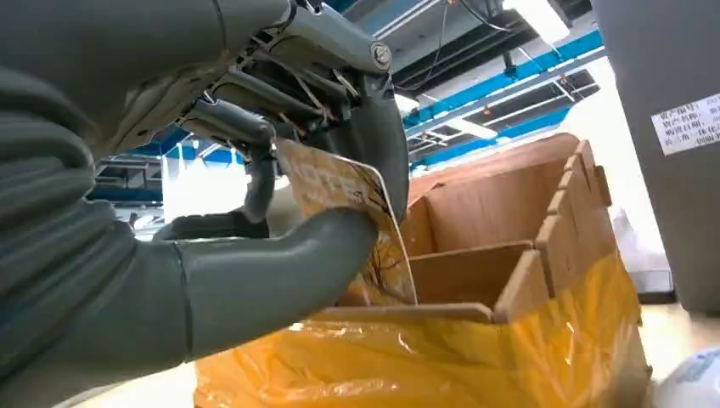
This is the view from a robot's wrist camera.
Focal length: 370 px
Input: what depth is the point at (454, 360) at
Reply in plain English.
Output: Approximately 9.5cm.
Input: what depth is the point at (381, 340) at
Reply in plain English.
Output: Approximately 11.2cm.
Input: what depth is the point at (359, 306) at
Reply in plain English.
Output: Approximately 12.5cm.
